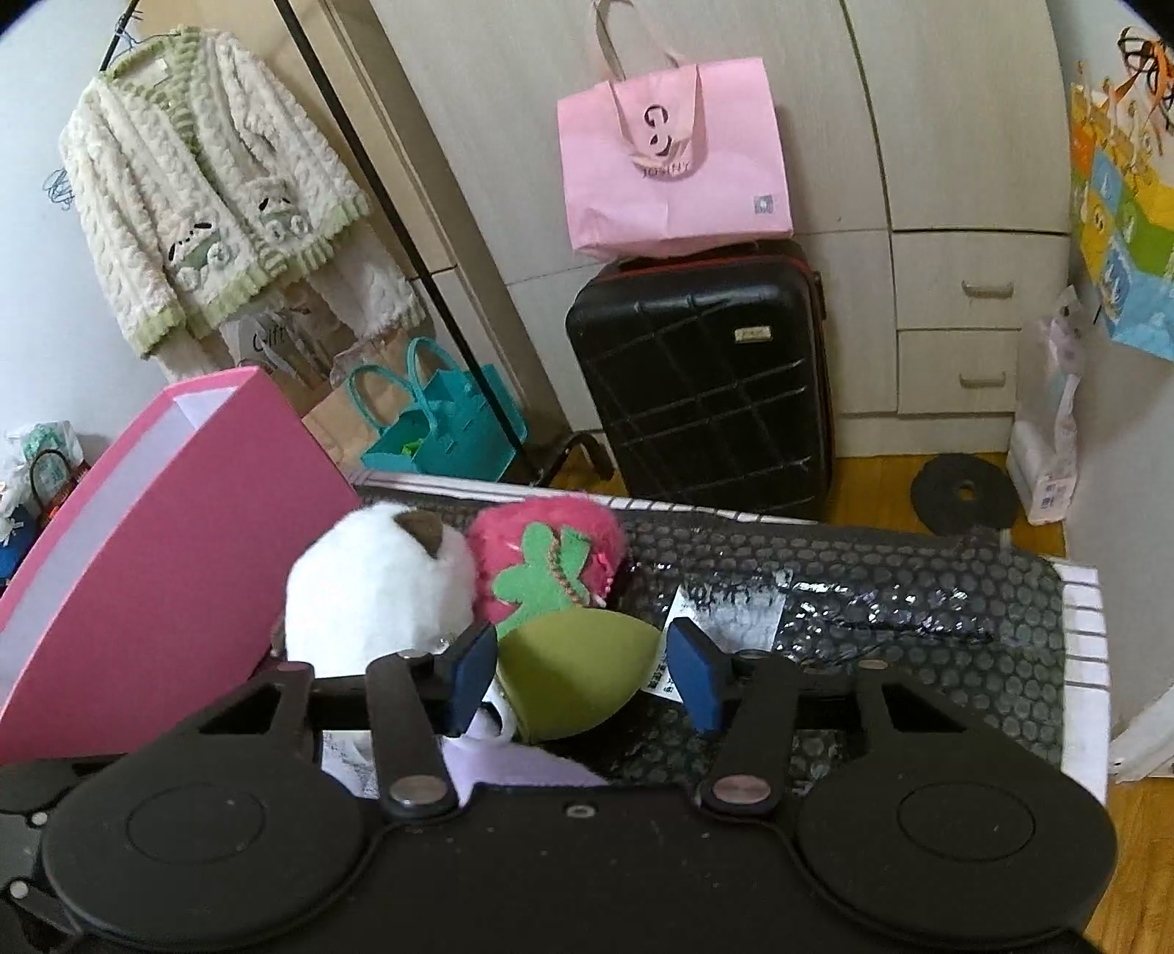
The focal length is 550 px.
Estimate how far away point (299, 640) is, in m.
0.163
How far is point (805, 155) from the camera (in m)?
0.635
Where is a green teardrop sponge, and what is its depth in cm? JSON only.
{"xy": [569, 667], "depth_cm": 15.6}
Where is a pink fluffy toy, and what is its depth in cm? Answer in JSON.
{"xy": [495, 534], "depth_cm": 19.7}
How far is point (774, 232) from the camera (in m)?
0.600
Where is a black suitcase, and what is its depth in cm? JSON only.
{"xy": [703, 362], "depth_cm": 71.8}
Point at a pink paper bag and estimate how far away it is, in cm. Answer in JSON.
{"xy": [670, 157], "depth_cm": 61.1}
